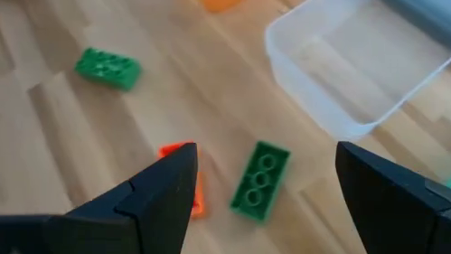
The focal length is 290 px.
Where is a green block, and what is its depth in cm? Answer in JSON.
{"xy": [256, 194], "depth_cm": 24.4}
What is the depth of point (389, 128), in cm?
28.3
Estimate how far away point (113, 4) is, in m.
0.387
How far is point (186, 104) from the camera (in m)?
0.310
